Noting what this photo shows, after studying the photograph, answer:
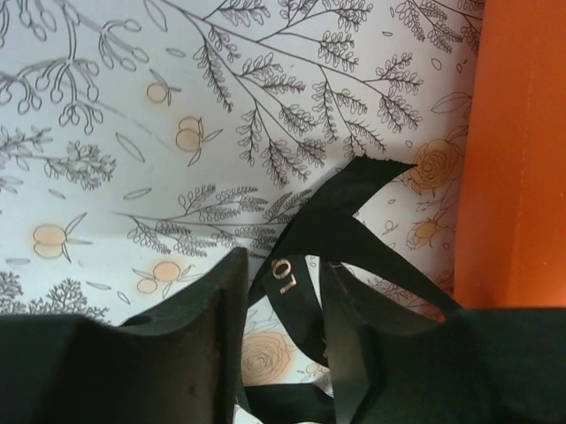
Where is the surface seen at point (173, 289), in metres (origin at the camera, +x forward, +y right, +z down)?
(0.161, -0.049, 0.036)

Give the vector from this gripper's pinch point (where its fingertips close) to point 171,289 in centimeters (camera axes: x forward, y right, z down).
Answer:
(1.1, -5.2, 1.7)

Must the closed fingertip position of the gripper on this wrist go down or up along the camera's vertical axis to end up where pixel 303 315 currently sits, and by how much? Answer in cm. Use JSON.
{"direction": "down", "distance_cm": 3.6}

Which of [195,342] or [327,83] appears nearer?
[195,342]

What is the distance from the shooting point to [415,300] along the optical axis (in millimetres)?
209

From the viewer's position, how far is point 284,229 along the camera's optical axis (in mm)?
166

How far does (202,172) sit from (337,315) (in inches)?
3.20

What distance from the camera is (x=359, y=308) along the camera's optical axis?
0.083 metres

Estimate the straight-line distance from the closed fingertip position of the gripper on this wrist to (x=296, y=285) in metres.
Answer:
0.034

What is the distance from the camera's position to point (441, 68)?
0.157 meters

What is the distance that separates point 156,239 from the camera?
0.149 meters

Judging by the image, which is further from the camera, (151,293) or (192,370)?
(151,293)

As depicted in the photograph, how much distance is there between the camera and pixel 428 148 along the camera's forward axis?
172 mm

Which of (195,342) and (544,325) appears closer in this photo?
(544,325)

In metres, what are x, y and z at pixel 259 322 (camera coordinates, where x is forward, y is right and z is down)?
(0.184, -0.011, 0.059)

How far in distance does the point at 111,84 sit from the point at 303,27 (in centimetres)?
7.5

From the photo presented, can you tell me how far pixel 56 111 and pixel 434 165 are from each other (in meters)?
0.169

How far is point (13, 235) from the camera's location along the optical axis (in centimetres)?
13.2

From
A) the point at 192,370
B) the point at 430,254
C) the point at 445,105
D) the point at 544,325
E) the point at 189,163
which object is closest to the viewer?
the point at 544,325

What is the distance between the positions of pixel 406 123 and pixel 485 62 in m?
0.039

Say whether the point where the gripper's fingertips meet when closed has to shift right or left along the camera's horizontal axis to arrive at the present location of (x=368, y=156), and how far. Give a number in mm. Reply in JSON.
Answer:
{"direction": "right", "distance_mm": 41}

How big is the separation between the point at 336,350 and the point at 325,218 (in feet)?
0.253

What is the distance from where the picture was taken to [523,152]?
0.385 feet

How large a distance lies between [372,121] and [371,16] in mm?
43

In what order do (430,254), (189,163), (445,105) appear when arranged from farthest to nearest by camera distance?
(430,254) → (445,105) → (189,163)

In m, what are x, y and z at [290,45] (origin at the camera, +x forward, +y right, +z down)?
(0.134, 0.004, -0.065)

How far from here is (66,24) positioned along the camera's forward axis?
0.366ft
